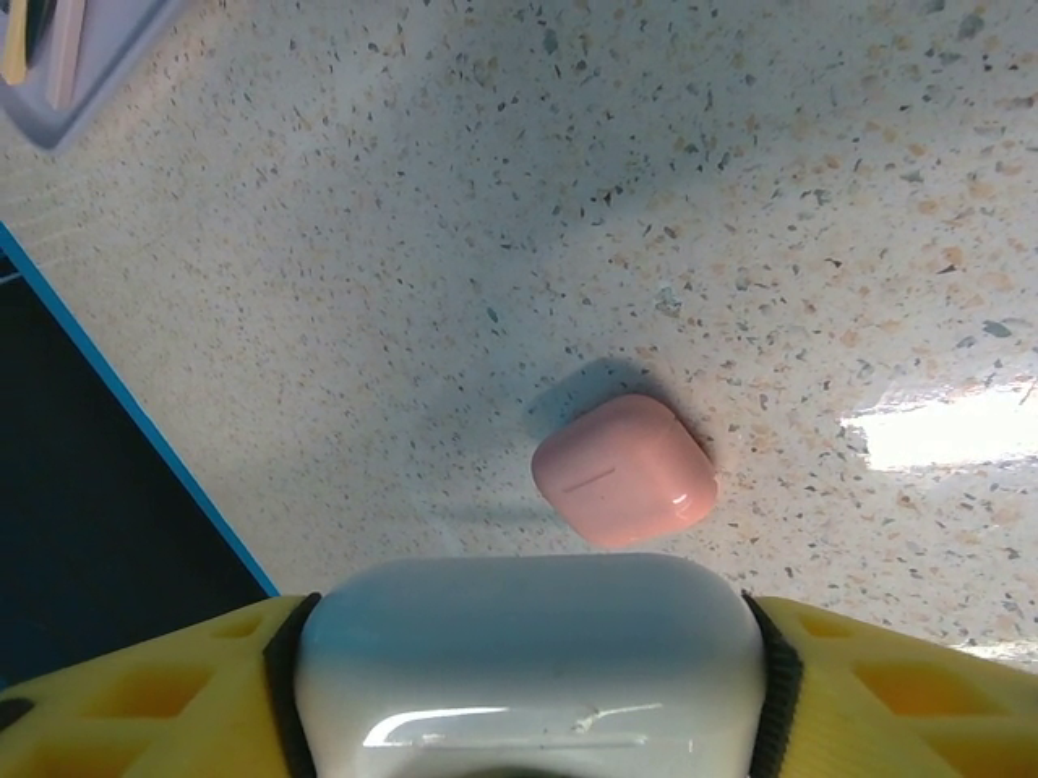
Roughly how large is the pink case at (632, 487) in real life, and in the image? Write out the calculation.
Physical size ~ 4.4 cm
Edge pixels: (583, 413), (664, 534)
Apparent size = sqrt((664 - 583)**2 + (534 - 413)**2) = 146 px
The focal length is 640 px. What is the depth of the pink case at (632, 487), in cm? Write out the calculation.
Depth = focal length * physical size / apparent size = 640 * 4.4 / 146 = 19.3 cm
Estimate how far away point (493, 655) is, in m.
0.070
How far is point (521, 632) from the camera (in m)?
0.071
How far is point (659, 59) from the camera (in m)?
0.140
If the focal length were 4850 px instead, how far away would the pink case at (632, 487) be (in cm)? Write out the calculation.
Depth = focal length * physical size / apparent size = 4850 * 4.4 / 146 = 146.2 cm
